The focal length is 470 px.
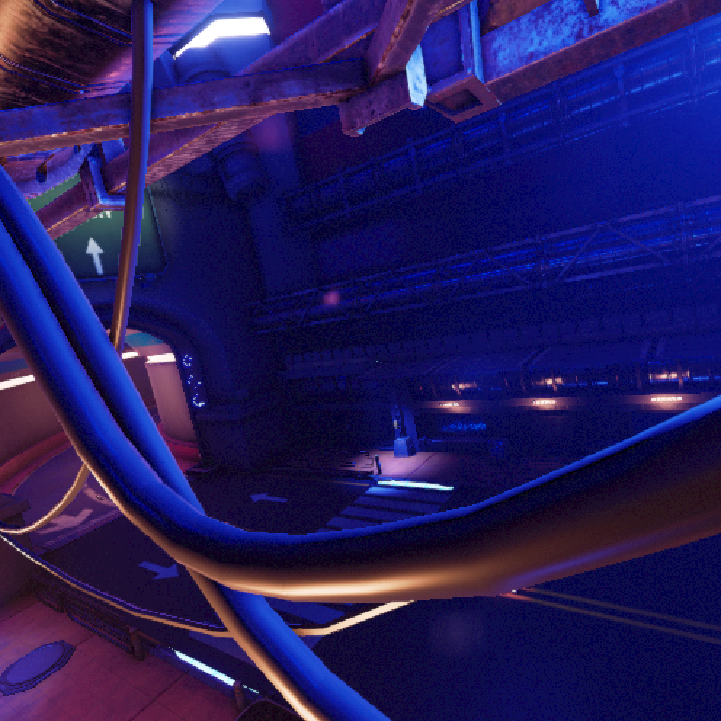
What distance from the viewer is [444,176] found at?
25077 millimetres

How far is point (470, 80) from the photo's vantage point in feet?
8.14

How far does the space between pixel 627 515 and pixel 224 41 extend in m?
37.4

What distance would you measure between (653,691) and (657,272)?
594 inches

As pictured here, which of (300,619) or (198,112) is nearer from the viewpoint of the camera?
(198,112)

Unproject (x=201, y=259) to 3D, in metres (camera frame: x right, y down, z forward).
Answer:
(-9.89, -6.23, 28.96)

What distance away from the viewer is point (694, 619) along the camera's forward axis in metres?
11.9

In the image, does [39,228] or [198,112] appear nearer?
[198,112]

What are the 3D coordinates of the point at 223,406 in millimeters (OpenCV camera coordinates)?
(-9153, 3082, 30841)

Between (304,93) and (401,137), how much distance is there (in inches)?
1262

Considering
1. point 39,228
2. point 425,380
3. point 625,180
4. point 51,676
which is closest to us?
point 39,228

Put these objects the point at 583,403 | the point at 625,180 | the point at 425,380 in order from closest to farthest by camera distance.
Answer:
the point at 583,403 → the point at 425,380 → the point at 625,180

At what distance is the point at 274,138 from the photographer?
31659 mm

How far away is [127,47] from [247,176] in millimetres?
27270

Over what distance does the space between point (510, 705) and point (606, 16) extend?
1291 centimetres

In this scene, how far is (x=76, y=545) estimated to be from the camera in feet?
79.4

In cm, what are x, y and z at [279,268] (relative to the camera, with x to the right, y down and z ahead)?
(-562, -637, 3245)

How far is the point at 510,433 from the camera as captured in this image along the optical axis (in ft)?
80.7

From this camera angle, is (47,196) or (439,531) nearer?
(439,531)

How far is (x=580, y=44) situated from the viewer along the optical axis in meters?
2.27

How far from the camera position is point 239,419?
2936cm

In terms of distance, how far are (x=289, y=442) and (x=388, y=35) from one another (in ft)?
107

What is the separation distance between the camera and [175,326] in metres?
30.0
